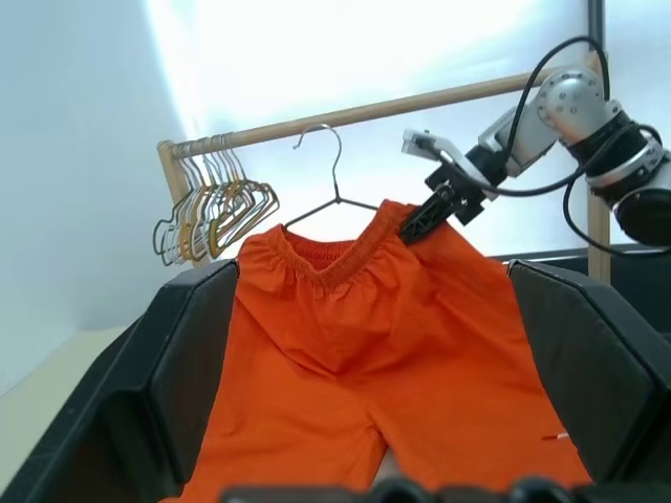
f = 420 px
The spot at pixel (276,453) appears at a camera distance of 39.9 cm.
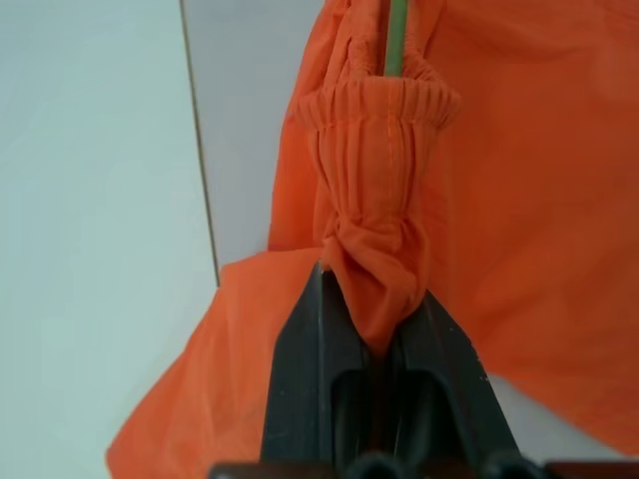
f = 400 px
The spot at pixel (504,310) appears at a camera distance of 19.4 cm.
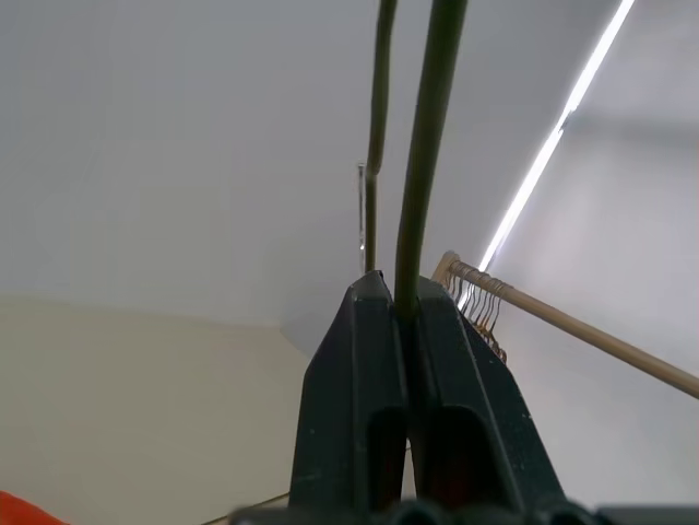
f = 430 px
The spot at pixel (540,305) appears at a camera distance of 71.6 cm.
